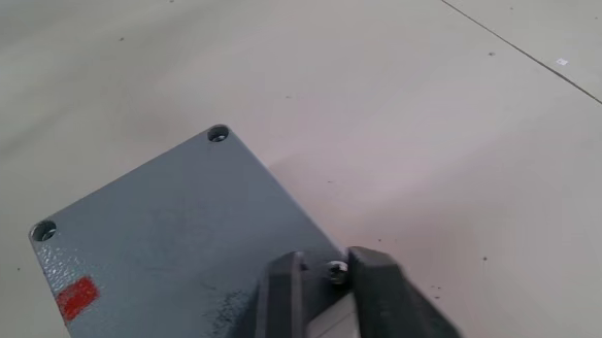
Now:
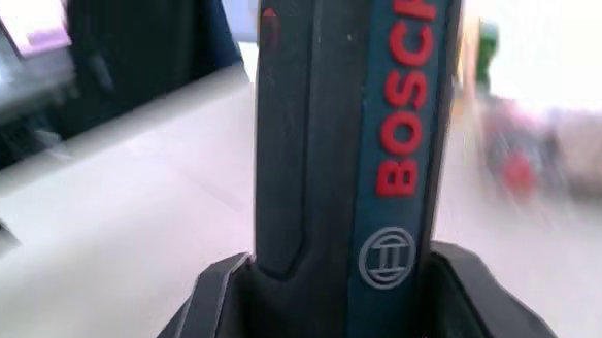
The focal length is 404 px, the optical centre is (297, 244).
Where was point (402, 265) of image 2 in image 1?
moved
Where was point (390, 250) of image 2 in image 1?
moved
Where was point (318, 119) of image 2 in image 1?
moved
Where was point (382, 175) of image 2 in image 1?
moved
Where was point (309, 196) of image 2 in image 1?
moved
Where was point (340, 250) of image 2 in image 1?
moved
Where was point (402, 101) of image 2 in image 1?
moved
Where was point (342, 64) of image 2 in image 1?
moved
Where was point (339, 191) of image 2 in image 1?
moved
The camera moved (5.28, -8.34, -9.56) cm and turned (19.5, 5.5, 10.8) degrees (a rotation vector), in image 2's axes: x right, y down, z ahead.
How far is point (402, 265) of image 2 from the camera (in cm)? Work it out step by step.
Match in image 1: it moved, so can't triangulate
Depth by eye ≈ 7.0 cm
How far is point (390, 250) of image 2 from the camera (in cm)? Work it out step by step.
Match in image 1: it moved, so can't triangulate
Depth by eye ≈ 6.8 cm
